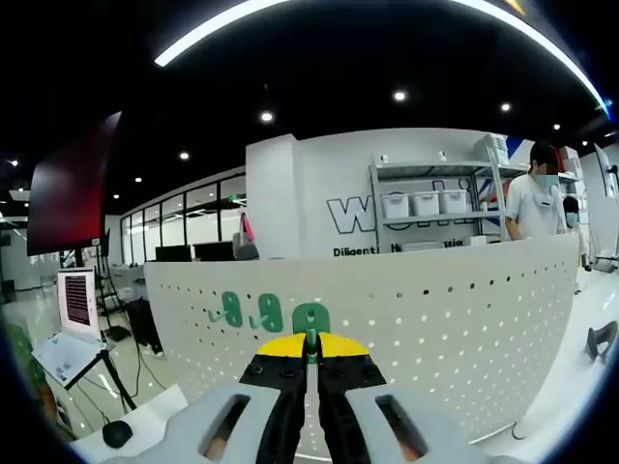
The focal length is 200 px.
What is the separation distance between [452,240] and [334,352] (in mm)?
2753

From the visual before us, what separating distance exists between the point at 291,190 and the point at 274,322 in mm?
2384

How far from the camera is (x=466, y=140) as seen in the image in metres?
2.088

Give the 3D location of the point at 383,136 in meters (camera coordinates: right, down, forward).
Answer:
(0.964, -1.403, 2.420)

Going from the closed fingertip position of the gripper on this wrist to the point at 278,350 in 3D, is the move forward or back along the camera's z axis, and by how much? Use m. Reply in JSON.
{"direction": "back", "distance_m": 0.044}

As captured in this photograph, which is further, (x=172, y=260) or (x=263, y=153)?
(x=263, y=153)

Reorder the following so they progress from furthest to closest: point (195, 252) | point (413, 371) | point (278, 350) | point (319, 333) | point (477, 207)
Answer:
1. point (195, 252)
2. point (477, 207)
3. point (413, 371)
4. point (319, 333)
5. point (278, 350)

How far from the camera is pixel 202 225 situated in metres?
3.780

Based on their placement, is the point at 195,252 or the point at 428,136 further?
the point at 195,252

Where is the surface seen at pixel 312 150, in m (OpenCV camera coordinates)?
(0.002, -1.256, 2.685)

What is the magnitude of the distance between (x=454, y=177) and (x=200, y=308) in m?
2.947

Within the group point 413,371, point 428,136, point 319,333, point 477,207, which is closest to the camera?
point 319,333

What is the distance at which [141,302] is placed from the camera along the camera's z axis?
1676mm

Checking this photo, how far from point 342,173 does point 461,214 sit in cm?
156.6

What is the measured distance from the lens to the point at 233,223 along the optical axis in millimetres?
3528

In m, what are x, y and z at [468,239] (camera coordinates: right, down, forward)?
(2.030, -0.005, 2.104)

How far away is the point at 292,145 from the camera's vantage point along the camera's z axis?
8.149ft

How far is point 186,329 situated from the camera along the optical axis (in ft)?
0.804

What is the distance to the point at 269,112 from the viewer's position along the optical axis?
6.670ft

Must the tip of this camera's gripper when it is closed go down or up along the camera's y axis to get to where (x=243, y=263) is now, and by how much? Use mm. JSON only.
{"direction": "up", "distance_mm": 30}

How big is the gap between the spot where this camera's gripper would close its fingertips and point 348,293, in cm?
5.8

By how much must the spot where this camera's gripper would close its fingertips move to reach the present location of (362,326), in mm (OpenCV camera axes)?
(36, 27, 51)

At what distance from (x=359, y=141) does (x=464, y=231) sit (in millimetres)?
1862

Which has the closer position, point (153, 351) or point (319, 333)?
point (319, 333)

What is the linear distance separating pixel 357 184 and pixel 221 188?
2.604 metres

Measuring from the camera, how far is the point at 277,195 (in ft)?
8.271

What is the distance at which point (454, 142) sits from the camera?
2152mm
